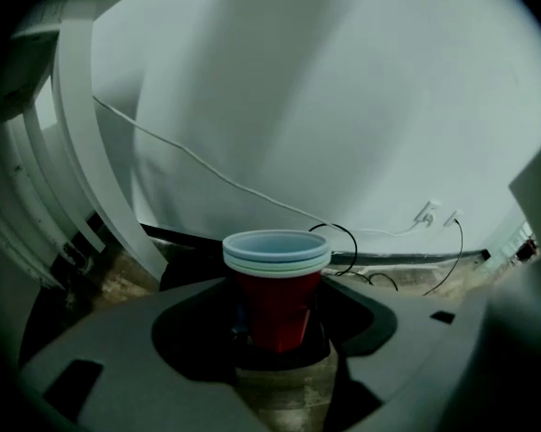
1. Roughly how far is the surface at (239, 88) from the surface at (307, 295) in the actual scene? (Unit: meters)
About 0.313 m, straight-line.
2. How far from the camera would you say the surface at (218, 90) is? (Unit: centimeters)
The depth is 20.1 cm.
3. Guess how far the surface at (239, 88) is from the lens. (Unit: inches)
About 7.8 in from the camera.
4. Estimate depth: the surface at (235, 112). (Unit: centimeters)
Maybe 23.0 cm.
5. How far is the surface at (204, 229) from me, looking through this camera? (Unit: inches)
It's 18.9 in away.
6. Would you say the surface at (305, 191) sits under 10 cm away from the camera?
No
